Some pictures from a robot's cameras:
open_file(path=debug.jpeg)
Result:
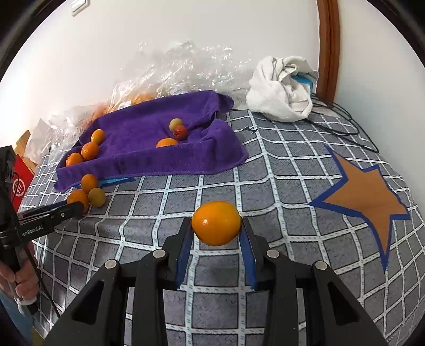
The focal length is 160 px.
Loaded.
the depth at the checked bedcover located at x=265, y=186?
0.175 m
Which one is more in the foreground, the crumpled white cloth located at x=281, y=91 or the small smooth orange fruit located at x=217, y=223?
the small smooth orange fruit
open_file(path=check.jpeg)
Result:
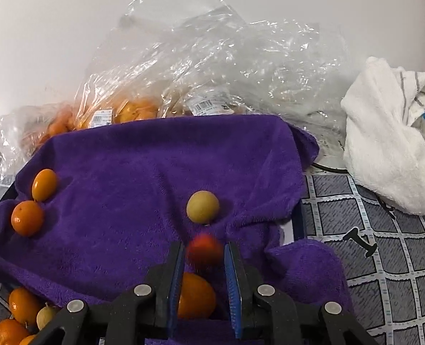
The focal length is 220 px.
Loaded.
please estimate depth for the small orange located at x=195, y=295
0.102 m
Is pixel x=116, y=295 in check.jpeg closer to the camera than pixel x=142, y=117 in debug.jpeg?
yes
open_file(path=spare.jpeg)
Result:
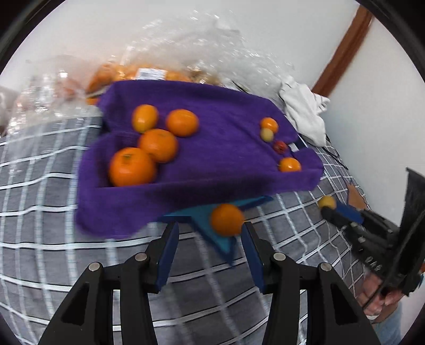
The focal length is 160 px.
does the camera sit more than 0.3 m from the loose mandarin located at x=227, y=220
no
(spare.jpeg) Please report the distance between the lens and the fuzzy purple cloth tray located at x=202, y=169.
0.191 m
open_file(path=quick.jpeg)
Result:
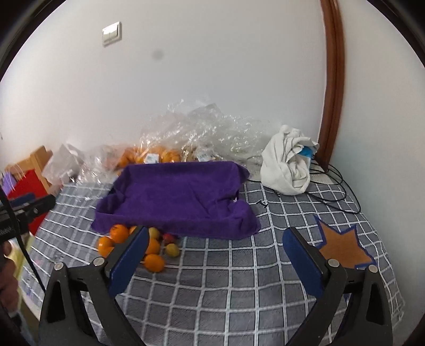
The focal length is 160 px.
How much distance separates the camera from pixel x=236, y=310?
0.183 m
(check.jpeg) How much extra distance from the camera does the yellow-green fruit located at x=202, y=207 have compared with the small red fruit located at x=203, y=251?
0.036 m
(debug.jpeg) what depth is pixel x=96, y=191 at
0.181 m
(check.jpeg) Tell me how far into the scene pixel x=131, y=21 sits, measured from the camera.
0.303 m
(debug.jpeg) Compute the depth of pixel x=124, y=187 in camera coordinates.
0.207 m
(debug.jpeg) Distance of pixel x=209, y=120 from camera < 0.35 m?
yes
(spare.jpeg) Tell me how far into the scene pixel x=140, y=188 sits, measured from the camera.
0.119 m
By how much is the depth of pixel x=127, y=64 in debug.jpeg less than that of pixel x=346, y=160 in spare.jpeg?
0.123 m
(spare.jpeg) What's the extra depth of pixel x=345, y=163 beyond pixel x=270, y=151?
0.227 m
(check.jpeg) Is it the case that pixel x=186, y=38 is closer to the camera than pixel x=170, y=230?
no
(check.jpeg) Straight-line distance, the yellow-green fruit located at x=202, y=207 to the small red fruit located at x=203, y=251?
0.042 m
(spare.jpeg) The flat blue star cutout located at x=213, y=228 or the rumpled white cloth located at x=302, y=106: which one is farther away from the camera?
the rumpled white cloth
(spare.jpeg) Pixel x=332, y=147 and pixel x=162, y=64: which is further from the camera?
pixel x=332, y=147
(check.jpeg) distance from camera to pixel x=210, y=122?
0.235 m
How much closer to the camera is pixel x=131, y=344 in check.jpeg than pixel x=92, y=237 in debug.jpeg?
0.109 m
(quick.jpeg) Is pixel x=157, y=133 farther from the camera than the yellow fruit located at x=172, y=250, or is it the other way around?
pixel x=157, y=133
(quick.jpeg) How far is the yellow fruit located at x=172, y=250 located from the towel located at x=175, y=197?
0.151 m
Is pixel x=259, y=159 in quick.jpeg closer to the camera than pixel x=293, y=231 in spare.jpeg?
no
